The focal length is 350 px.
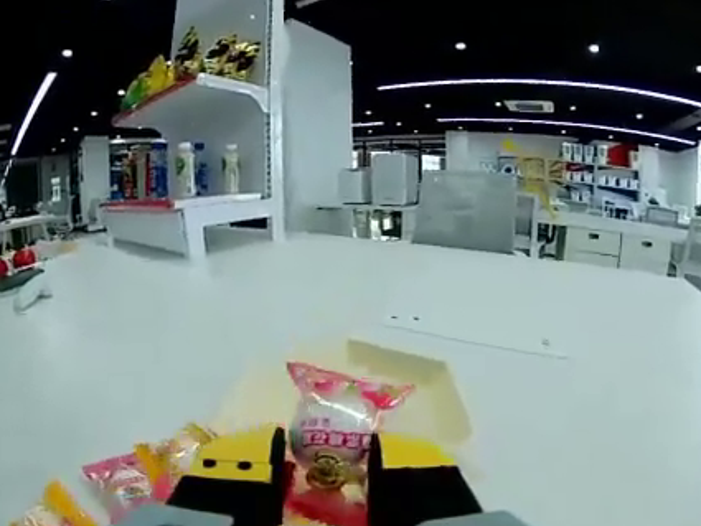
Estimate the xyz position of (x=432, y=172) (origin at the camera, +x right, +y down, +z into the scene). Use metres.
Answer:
(0.378, -0.409, 1.517)

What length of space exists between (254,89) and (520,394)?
108.7cm

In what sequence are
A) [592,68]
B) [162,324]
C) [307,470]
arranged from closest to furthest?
[307,470] → [162,324] → [592,68]

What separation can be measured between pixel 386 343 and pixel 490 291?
299mm

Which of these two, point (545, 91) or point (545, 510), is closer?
point (545, 510)

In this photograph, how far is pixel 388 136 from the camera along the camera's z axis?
5.346m

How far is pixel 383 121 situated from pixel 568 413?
553.5cm

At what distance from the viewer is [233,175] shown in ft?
3.599

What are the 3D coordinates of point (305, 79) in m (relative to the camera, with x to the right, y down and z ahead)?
(-0.377, -1.655, 2.822)

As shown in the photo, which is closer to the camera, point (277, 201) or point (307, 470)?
point (307, 470)

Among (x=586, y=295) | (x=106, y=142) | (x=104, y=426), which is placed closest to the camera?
(x=104, y=426)

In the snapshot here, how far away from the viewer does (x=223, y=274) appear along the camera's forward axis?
0.753m

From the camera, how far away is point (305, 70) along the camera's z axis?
2.809m

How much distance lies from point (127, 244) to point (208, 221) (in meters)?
0.514

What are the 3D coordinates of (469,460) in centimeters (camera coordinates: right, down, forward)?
(9.6, 15.4, 23.1)

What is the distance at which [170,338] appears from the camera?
0.429 meters

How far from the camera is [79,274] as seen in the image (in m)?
0.727

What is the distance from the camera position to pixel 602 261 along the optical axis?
69.63 inches

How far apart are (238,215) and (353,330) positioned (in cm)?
68.8

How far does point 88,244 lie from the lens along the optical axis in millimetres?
1174

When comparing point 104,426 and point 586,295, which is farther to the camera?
point 586,295

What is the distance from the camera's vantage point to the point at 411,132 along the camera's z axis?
5.371 metres

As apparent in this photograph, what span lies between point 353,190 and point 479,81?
10.396 ft
